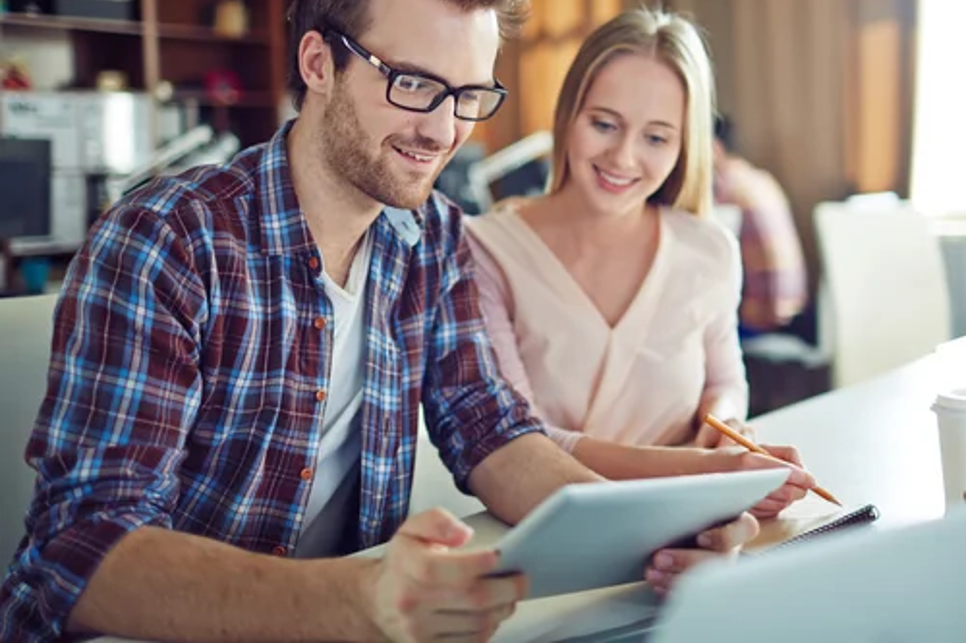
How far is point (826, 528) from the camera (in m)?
1.185
